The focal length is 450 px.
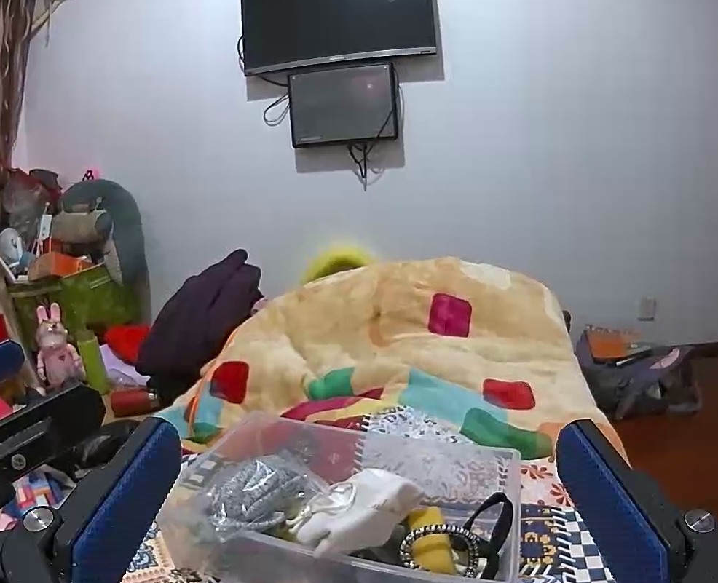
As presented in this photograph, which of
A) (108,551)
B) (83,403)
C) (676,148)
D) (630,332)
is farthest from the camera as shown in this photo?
(630,332)

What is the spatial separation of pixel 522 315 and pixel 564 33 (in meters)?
1.213

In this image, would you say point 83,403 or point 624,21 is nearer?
point 83,403

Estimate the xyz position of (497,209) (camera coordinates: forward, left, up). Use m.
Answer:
(1.618, -0.518, 0.307)

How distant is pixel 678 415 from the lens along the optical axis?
128.2cm

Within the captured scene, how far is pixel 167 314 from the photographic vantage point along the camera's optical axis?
1.041 m

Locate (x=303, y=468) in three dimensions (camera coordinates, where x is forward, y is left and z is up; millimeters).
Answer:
(318, 42, -132)

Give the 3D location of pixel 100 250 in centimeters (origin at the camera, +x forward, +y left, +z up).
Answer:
(171.3, 111.6, 18.0)

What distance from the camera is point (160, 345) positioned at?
97.9 centimetres

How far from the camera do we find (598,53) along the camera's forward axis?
136.6 cm

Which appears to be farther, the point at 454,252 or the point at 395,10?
the point at 454,252

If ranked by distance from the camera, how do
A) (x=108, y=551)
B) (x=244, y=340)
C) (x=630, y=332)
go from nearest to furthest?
(x=108, y=551), (x=244, y=340), (x=630, y=332)

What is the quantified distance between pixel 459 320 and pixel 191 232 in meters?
1.351

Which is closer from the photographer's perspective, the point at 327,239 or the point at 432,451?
the point at 432,451

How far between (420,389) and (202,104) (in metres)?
1.545

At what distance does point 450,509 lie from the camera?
37.6 cm

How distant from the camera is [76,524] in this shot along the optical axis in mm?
66

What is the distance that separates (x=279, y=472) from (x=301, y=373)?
0.534 metres

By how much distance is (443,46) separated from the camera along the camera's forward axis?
1.464m

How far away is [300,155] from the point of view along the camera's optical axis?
65.53 inches

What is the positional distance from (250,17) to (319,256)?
0.997 m

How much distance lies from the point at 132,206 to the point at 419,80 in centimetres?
128.1

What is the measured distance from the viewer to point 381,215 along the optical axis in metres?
1.691
